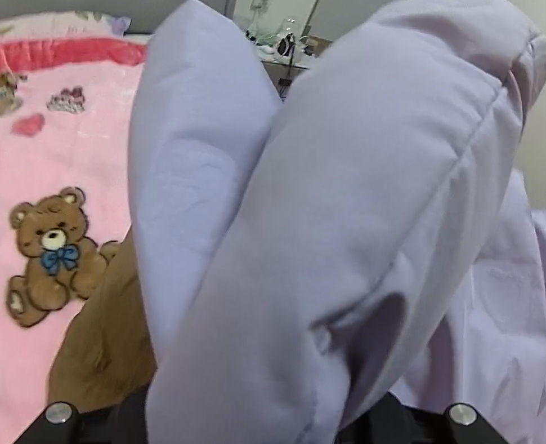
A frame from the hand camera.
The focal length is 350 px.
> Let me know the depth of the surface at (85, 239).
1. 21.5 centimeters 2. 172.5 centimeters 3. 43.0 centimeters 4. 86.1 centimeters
3
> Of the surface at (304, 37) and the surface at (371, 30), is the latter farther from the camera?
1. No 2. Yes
1
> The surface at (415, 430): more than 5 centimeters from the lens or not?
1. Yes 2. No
1
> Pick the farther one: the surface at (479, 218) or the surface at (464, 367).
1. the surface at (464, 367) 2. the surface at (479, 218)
1
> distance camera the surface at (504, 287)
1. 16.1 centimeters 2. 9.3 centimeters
1
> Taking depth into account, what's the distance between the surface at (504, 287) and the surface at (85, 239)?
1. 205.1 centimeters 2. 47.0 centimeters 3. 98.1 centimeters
2
